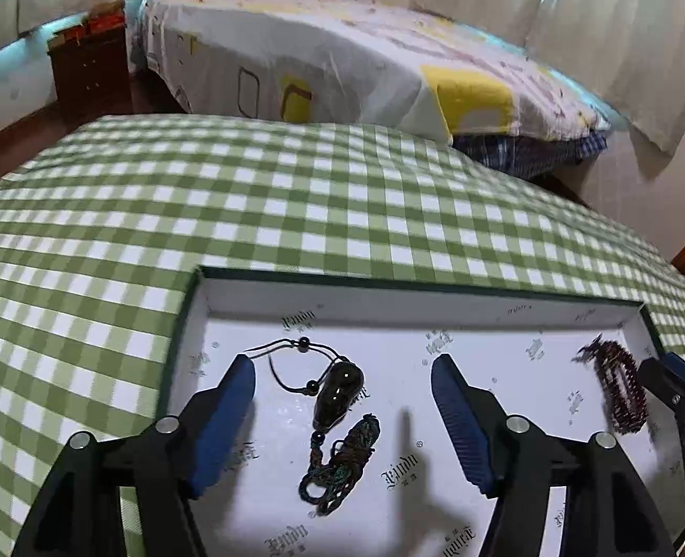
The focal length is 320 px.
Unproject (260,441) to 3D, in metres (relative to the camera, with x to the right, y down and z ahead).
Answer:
(-0.036, 0.071, 0.125)

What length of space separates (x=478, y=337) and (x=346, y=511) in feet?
0.396

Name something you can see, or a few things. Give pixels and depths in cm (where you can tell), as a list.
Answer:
- bed (344,60): 36.9 cm
- shallow white-lined box (396,297): 15.5 cm
- wooden nightstand (86,71)
- tassel (348,460): 12.1 cm

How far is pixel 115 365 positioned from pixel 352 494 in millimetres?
129

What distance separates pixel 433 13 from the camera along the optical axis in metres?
1.364

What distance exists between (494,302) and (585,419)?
11.0 centimetres

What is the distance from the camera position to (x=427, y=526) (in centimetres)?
11.0

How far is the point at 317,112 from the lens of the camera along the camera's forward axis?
45.1cm

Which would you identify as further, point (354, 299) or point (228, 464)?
point (354, 299)

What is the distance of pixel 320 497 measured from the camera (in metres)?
0.114

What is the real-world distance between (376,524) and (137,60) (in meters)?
2.257

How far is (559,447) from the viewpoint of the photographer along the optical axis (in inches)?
2.51

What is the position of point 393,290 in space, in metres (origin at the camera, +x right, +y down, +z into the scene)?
(0.024, 0.006, 0.152)

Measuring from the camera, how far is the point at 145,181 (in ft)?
0.690

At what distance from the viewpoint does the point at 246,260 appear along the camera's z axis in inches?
7.30

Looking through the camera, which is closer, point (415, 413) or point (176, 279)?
point (415, 413)

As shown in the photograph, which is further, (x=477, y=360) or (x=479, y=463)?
(x=477, y=360)

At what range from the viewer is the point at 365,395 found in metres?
0.146
